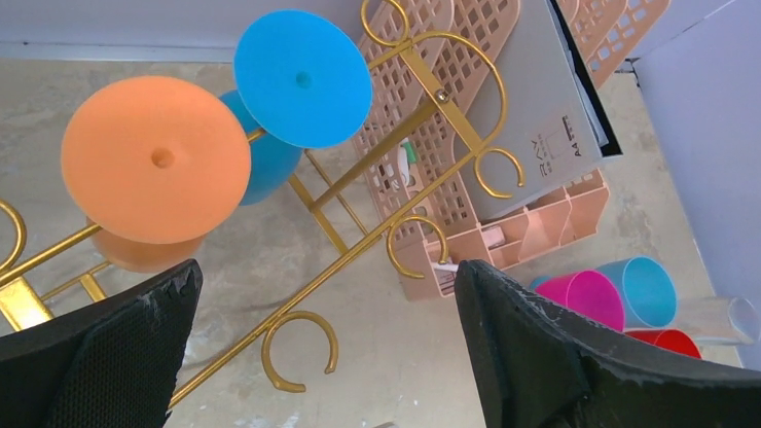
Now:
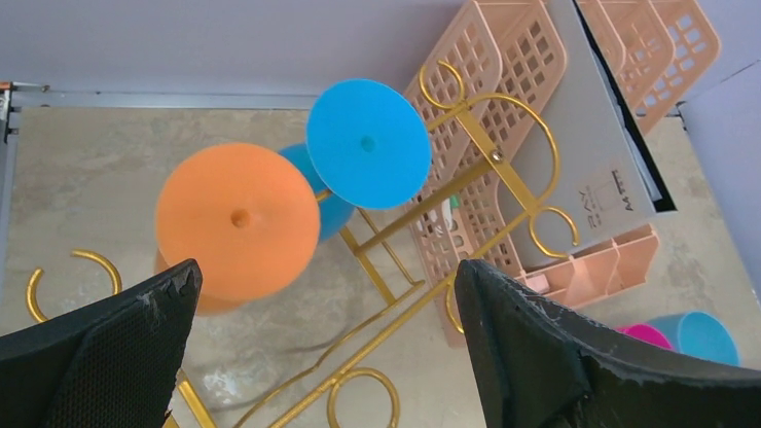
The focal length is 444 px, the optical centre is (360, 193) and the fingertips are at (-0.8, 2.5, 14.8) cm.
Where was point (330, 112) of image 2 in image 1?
[260, 45]
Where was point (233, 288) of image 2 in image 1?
[158, 231]
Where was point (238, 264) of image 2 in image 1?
[161, 207]
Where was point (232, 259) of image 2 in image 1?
[155, 202]
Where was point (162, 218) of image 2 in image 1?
[71, 157]
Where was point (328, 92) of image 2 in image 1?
[256, 23]
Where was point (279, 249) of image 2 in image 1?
[206, 189]
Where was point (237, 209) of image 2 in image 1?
[158, 148]
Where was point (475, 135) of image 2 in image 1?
[420, 73]
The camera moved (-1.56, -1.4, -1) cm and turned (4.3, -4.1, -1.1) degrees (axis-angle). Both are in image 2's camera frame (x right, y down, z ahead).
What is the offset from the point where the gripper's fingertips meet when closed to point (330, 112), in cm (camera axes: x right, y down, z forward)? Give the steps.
In image 1: (260, 45)
Lens distortion: small
Without the rotation = (260, 45) rotated by (-4.3, 4.1, 1.1) degrees = (297, 81)
Shift in x = 297 - 330 = -33 px
Pixels from centre = 297 - 360 = -63 px
Depth = (focal length × move right - pixels from centre × move ahead) / shift = (444 × (-1.56) - (-63) × (-1)) / (-33) = (-692.64 - 63) / (-33) = -755.64 / (-33) = 22.9 cm
Right of the camera = (x - centre x) × depth / focal length = (330 - 360) × 22.9 / 444 = -1.5 cm
Down from the camera = (y - centre y) × depth / focal length = (112 - 193) × 22.9 / 444 = -4.2 cm
Offset = (right, down, depth) - fingertips = (-1.5, -4.2, 22.9) - (-0.8, 2.5, 14.8) = (-0.7, -6.7, 8.1) cm
Between the fingers? no
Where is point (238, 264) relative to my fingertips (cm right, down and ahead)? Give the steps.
In image 1: (161, 207)
Lens distortion: small
Without the rotation = (161, 207) rotated by (-4.3, 4.1, 1.1) degrees = (197, 236)
Shift in x = 197 - 238 = -41 px
Pixels from centre = 197 - 360 = -163 px
Depth = (focal length × move right - pixels from centre × move ahead) / shift = (444 × (-1.56) - (-163) × (-1)) / (-41) = (-692.64 - 163) / (-41) = -855.64 / (-41) = 20.9 cm
Right of the camera = (x - centre x) × depth / focal length = (238 - 360) × 20.9 / 444 = -5.7 cm
Down from the camera = (y - centre y) × depth / focal length = (264 - 193) × 20.9 / 444 = 3.3 cm
Offset = (right, down, depth) - fingertips = (-5.7, 3.3, 20.9) - (-0.8, 2.5, 14.8) = (-4.9, 0.8, 6.1) cm
Between the fingers? no
